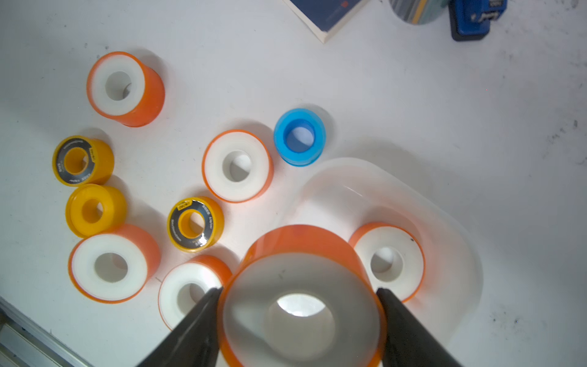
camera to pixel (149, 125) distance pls 24.4 cm
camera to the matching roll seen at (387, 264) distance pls 21.2 cm
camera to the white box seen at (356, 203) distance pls 22.3 cm
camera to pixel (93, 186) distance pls 22.7 cm
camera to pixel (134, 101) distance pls 22.0 cm
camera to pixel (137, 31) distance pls 25.1 cm
